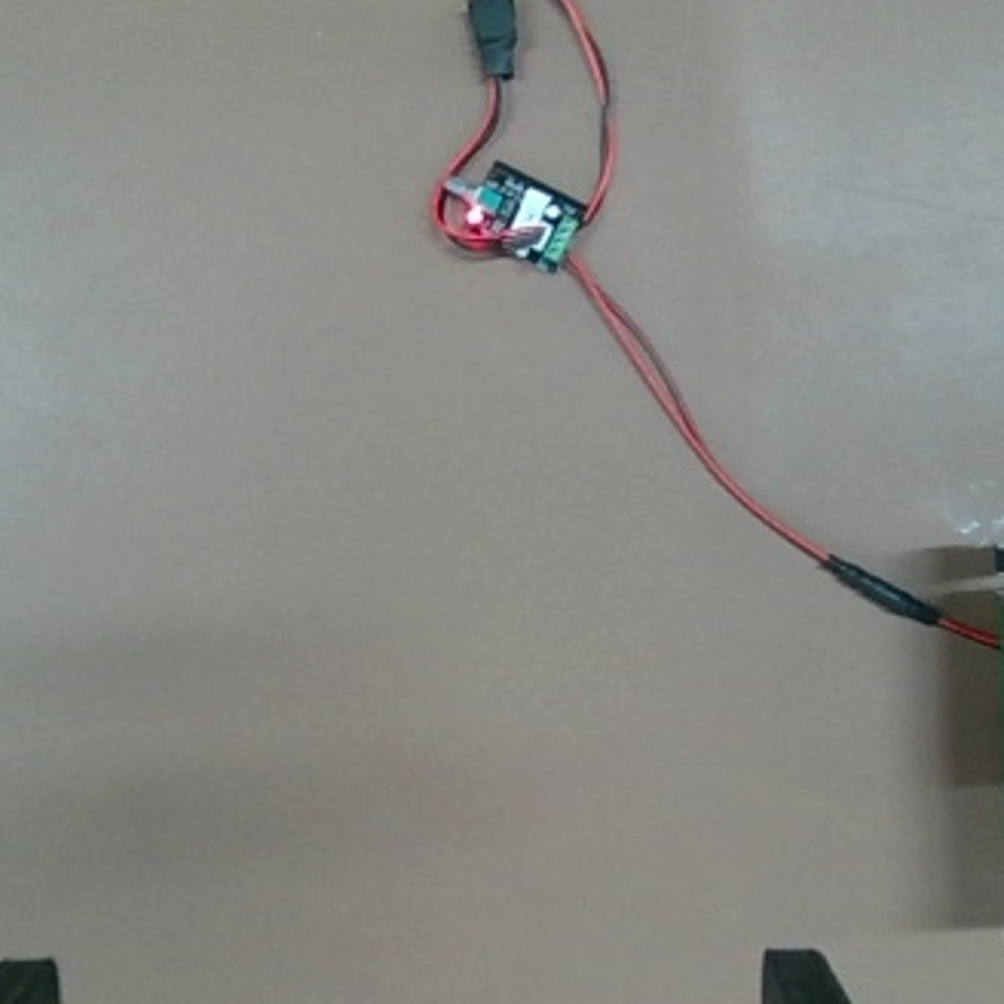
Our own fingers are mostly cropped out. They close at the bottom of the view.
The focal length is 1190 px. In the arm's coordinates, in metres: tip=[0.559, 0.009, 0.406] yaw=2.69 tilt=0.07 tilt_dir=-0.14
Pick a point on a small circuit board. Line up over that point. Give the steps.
Small circuit board: pixel (528, 212)
Going straight down, the gripper lands at: (533, 567)
Offset right in the image ≈ 0.000 m
Offset up in the image ≈ 0.167 m
Image right, in the arm's axes = (cos(yaw), sin(yaw)) = (cos(2.69), sin(2.69)) = (-0.900, 0.436)
Image up, in the arm's axes = (-sin(yaw), cos(yaw)) = (-0.436, -0.900)
Move = offset right × image right + offset up × image up = 0.000 × (-0.900, 0.436) + 0.167 × (-0.436, -0.900) = (-0.073, -0.150) m
New position = tip + move = (0.559, 0.009) + (-0.073, -0.150) = (0.486, -0.141) m
Length of the move = √((-0.073)² + (-0.150)²) = 0.167 m
Lined up before moving (within 0.02 m)? 0.167 ≥ 0.02, so no
